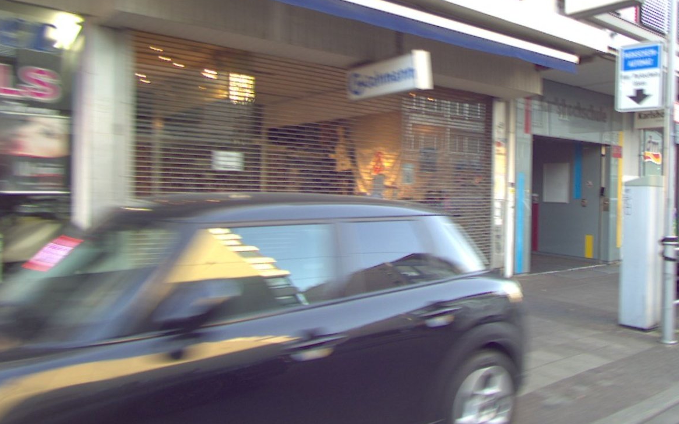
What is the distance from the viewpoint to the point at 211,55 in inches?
286

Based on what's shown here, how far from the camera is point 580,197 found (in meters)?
12.3

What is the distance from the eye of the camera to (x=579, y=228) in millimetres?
12309

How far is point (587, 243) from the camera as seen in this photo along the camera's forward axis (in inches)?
479

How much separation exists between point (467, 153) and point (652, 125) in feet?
20.7

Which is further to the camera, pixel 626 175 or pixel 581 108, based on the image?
pixel 626 175

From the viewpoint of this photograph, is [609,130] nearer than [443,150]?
No

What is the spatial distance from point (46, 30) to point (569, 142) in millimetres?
10411

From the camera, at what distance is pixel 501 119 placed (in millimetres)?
9460

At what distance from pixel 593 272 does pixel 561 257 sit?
1.94 m

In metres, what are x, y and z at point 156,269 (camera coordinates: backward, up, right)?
(-3.55, -0.33, -1.09)

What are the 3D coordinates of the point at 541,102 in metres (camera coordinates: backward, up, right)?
(-10.02, 1.87, 3.59)

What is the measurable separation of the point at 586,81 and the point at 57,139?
9.11m

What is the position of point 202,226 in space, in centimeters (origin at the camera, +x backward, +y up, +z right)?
(-243, -6, -56)

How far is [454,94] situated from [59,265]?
6.66 meters

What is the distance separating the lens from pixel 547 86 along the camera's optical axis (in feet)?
33.4

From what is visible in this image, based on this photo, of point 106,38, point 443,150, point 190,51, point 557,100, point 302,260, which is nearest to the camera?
point 302,260

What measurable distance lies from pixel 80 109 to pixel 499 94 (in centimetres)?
630

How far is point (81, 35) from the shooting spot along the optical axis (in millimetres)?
5657

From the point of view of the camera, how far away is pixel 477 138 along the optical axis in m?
9.07

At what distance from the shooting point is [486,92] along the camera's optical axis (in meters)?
9.12

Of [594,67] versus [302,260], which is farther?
[594,67]

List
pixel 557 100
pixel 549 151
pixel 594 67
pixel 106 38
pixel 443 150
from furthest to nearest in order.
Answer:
pixel 549 151, pixel 557 100, pixel 594 67, pixel 443 150, pixel 106 38
